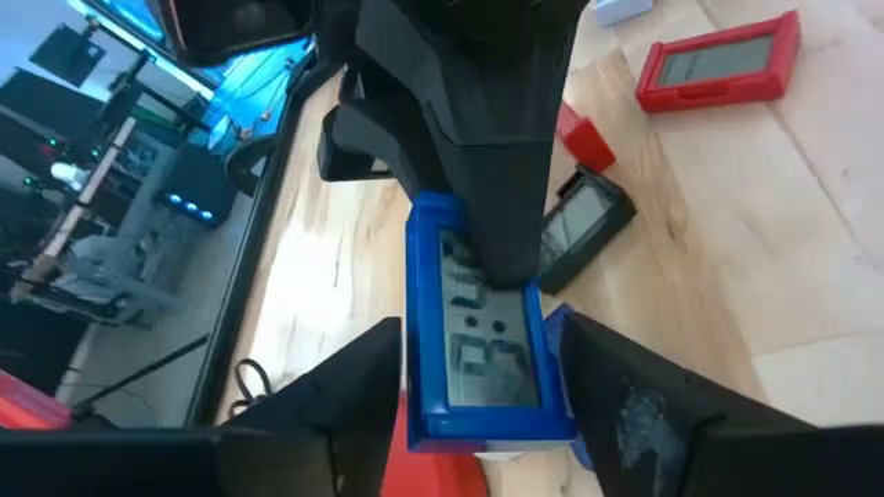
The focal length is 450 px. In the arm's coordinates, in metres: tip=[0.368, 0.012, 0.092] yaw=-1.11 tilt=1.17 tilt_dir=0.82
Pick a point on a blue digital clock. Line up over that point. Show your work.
Blue digital clock: at (486, 398)
Going straight down, the gripper lands at: (485, 330)
Gap right in the picture ≈ 0.003 m
Gap up in the picture ≈ -0.019 m
Picture right, in the arm's axes = (cos(yaw), sin(yaw)) = (cos(-1.11), sin(-1.11)) = (0.445, -0.896)
Picture up, in the arm's axes = (-sin(yaw), cos(yaw)) = (0.896, 0.445)
Move = gap right × picture right + gap up × picture up = 0.003 × (0.445, -0.896) + (-0.019) × (0.896, 0.445) = (-0.016, -0.011) m
New position = tip + move = (0.368, 0.012) + (-0.016, -0.011) = (0.352, 0.001) m
Length of the move = √((-0.016)² + (-0.011)²) = 0.019 m
Already lined up (within 0.02 m)? 0.019 < 0.02, so yes
